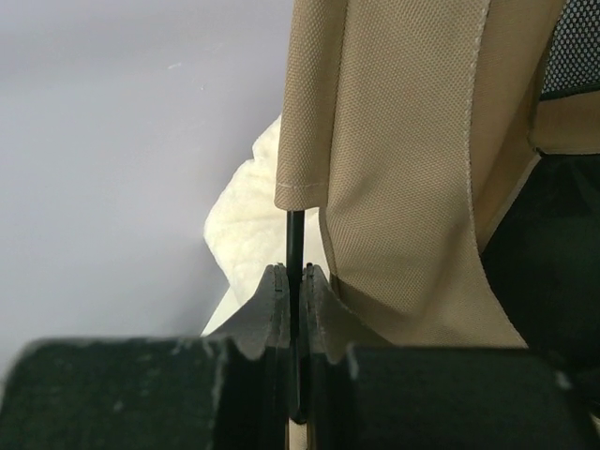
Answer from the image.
Work out how far the black pole located at <295, 240> is from the camera's viewpoint. Use millimeters. Just the number. 128
what depth is point <264, 80> at
Use millimeters. Just the number. 592
Point <450, 68> and point <132, 322>: which one is nearer to the camera? point <450, 68>
Is it point <43, 257> or point <282, 73> that's farther from the camera? point <282, 73>
How much distance separates the camera from point <397, 143>, in millimeters? Just the number. 123
Let me know the depth of point <337, 162>. Use millimeters. Just the number. 126
What distance is there between point <450, 68> and the black pole located at <295, 240>, in millimeters? Just the number. 74
